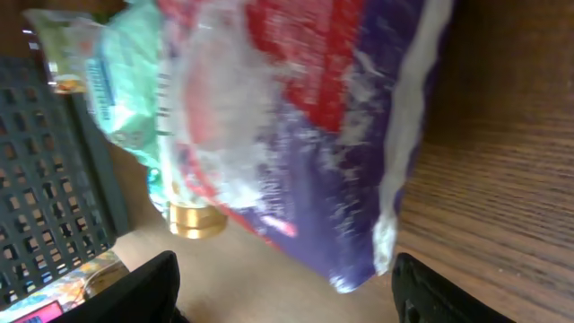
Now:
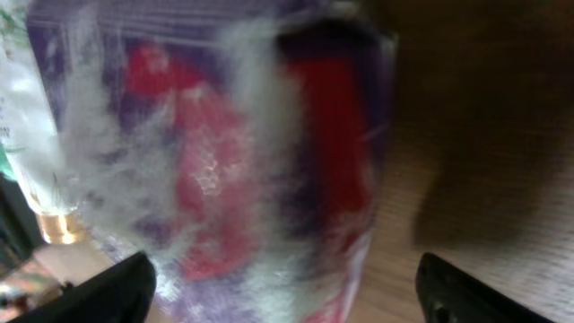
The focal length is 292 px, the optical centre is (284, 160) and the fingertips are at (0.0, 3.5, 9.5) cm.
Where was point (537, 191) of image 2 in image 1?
out of view
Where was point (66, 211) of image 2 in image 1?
[202, 205]
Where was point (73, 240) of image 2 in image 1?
[199, 238]
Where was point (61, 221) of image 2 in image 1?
[191, 214]
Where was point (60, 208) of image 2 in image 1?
[196, 202]
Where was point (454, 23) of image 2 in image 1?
out of view
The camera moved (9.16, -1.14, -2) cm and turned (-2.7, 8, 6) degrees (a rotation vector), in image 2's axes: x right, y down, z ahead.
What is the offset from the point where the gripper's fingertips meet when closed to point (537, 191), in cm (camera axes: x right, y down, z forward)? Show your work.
In image 1: out of view, so can't triangulate
Depth by eye ~ 7.9 cm
Right of the camera = (x - centre x) * depth / focal length = (537 - 284) * 7.9 / 292 = 6.8 cm
Down from the camera = (y - centre y) * depth / focal length = (191 - 160) * 7.9 / 292 = 0.8 cm
Offset = (right, down, depth) - fingertips = (6.8, 0.8, 7.9) - (0.0, 3.5, 9.5) = (6.8, -2.7, -1.6) cm
Is that point where the fingertips would close? no
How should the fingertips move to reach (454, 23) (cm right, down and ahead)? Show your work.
In image 1: out of view, so can't triangulate
Depth by eye ~ 7.5 cm
Right of the camera = (x - centre x) * depth / focal length = (454 - 284) * 7.5 / 292 = 4.4 cm
Down from the camera = (y - centre y) * depth / focal length = (23 - 160) * 7.5 / 292 = -3.5 cm
Offset = (right, down, depth) - fingertips = (4.4, -3.5, 7.5) - (0.0, 3.5, 9.5) = (4.4, -7.0, -2.0) cm
Is that point where the fingertips would close? no
